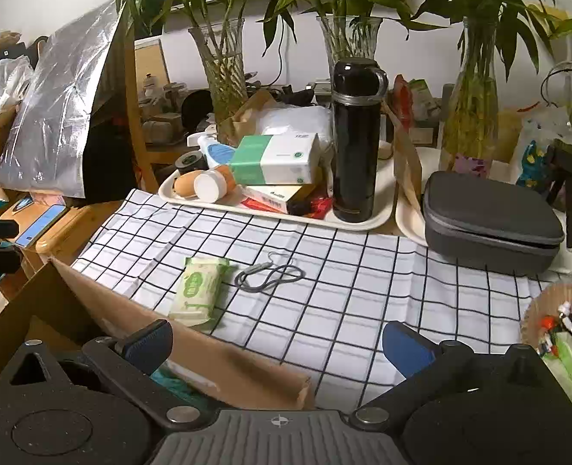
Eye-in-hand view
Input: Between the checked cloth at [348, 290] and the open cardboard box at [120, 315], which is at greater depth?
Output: The checked cloth.
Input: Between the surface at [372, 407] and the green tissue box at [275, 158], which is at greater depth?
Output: The green tissue box at [275, 158].
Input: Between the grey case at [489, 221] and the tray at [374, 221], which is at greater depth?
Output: The tray.
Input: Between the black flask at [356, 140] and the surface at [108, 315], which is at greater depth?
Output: The black flask at [356, 140].
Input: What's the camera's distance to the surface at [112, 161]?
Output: ~72.6 centimeters.
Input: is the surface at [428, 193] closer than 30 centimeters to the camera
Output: No.
